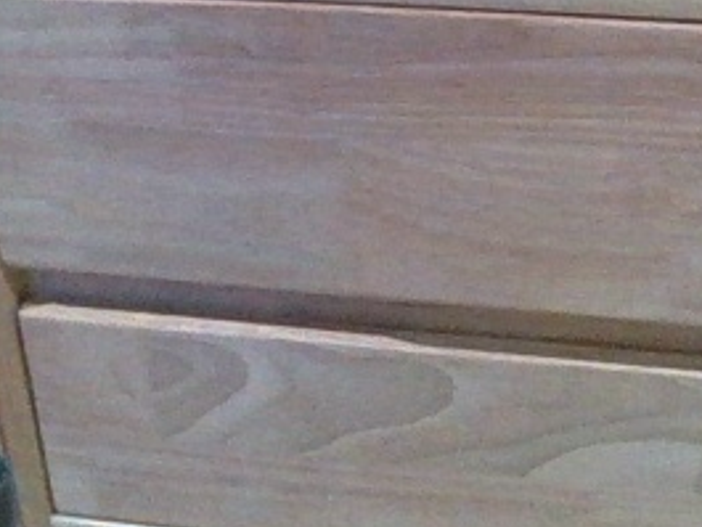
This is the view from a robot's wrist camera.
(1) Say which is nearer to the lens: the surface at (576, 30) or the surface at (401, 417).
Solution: surface at (576, 30)
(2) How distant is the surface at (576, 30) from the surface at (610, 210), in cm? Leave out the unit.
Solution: 7.7
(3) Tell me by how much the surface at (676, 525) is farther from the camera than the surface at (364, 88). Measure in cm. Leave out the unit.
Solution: 10.1
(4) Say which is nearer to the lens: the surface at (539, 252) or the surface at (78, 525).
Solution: surface at (539, 252)
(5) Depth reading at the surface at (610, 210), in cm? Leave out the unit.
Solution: 42.2
